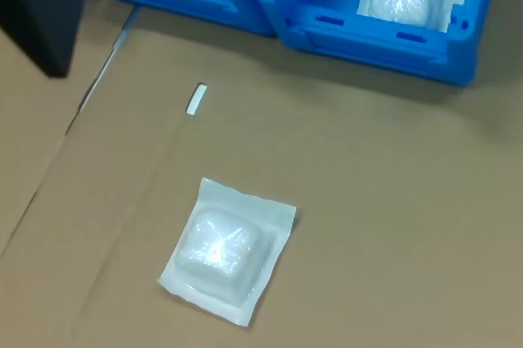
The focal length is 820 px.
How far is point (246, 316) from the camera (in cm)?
54.7
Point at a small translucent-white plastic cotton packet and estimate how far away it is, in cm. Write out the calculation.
Position in the image: (235, 235)
Opposite edges: (202, 307), (250, 196)
Size in pixels = sqrt((250 - 202)^2 + (307 - 196)^2) = 121 px
Real size ≈ 8.0 cm
Distance from the camera = focal length * real size / size in pixels = 820 * 8.0 / 121 = 54.2 cm
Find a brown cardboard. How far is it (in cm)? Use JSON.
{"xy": [448, 264], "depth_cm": 55.4}
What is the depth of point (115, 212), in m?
0.594
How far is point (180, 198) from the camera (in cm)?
59.5
